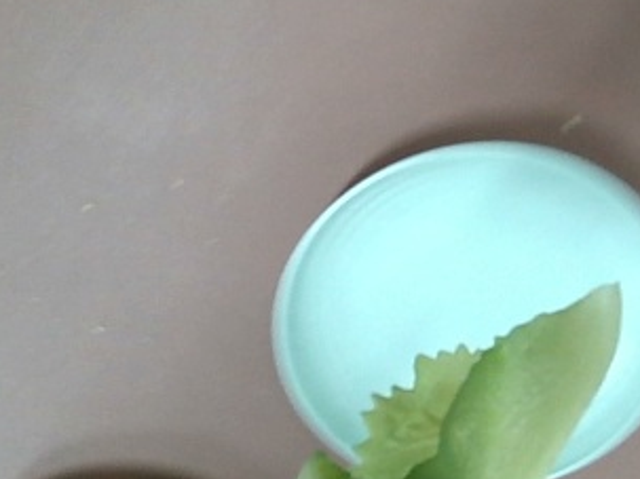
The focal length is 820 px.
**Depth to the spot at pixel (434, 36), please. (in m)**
Roughly 0.362 metres

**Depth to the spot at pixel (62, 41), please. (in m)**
Roughly 0.385 metres

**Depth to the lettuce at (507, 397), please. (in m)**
Roughly 0.165 metres

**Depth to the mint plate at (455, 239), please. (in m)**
Roughly 0.394 metres

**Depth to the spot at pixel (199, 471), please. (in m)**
Roughly 0.482 metres

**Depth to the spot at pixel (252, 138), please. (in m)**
Roughly 0.393 metres

